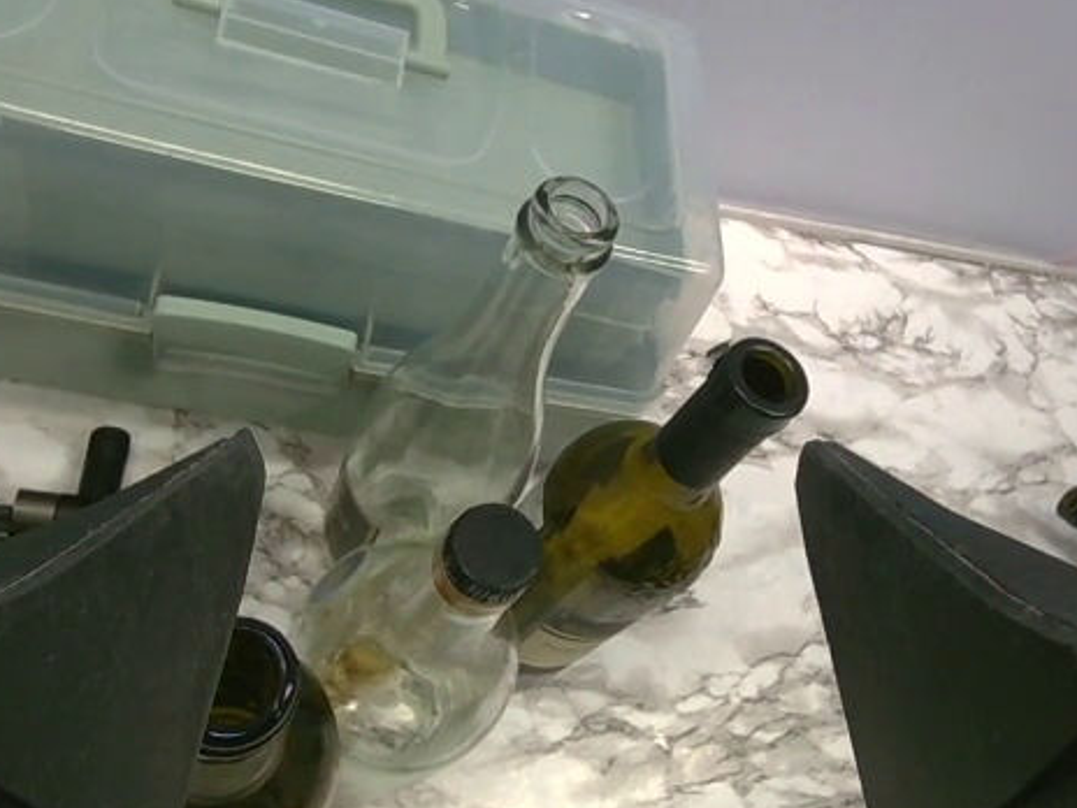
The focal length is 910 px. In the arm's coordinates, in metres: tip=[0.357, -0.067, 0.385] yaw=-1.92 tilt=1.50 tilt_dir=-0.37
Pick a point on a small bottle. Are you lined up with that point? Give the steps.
Small bottle: pixel (632, 498)
Where the gripper would land if lowered straight down: (348, 723)
Error right in the picture: about 0.088 m
Error up in the picture: about 0.078 m
Picture right, in the arm's axes = (cos(yaw), sin(yaw)) = (cos(-1.92), sin(-1.92)) = (-0.342, -0.940)
Picture up, in the arm's axes = (-sin(yaw), cos(yaw)) = (0.940, -0.342)
Move = error right * picture right + error up * picture up = 0.088 * (-0.342, -0.940) + 0.078 * (0.940, -0.342) = (0.043, -0.109) m
Goal = tip + move = (0.357, -0.067) + (0.043, -0.109) = (0.400, -0.176) m
Length of the move = sqrt(0.043^2 + (-0.109)^2) = 0.117 m
Lined up (within 0.02 m)? 0.117 >= 0.02, so no
